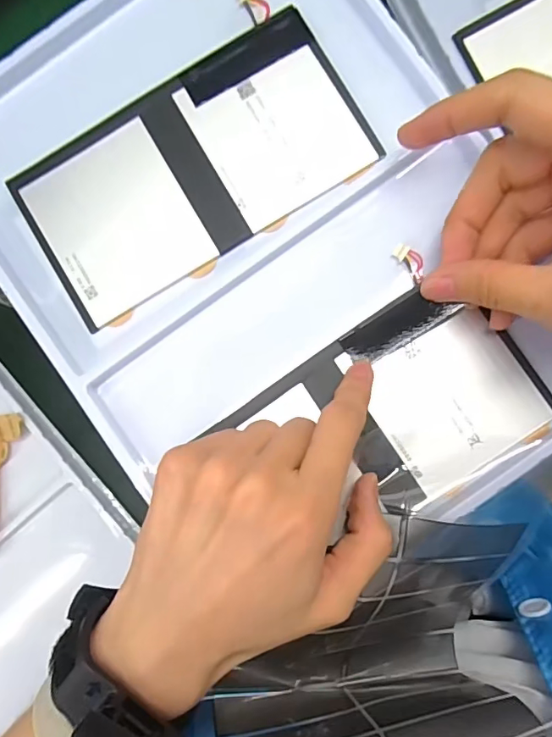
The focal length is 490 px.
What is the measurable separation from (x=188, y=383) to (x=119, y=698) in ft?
0.467

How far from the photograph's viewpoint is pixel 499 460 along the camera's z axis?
0.235 m

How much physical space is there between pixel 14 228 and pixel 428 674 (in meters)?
0.330

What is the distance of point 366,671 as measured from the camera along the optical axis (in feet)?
0.849

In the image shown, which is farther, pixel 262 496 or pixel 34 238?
pixel 34 238

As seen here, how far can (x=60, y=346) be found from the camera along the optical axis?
0.252m

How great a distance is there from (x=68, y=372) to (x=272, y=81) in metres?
0.180

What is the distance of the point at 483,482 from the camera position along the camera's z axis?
232 millimetres

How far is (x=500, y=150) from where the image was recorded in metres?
0.220

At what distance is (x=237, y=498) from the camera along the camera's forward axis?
0.587 feet

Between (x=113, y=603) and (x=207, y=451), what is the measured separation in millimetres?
78

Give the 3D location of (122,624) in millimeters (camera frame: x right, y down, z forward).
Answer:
(-63, 105, 193)

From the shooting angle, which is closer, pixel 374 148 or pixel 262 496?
pixel 262 496

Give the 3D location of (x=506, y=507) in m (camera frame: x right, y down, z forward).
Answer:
(0.200, 0.122, 0.418)

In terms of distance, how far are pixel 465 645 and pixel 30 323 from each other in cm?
33.1

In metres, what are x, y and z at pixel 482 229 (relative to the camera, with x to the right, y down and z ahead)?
(0.095, -0.063, 0.234)

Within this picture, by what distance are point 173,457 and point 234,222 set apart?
0.126m

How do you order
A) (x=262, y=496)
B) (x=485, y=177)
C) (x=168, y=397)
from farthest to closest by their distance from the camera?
(x=168, y=397) → (x=485, y=177) → (x=262, y=496)

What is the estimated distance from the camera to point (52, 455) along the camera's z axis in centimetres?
36.4

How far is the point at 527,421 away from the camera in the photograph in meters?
0.237

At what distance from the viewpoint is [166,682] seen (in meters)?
0.185

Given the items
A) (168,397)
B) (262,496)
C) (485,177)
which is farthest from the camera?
(168,397)

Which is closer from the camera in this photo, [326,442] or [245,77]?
[326,442]
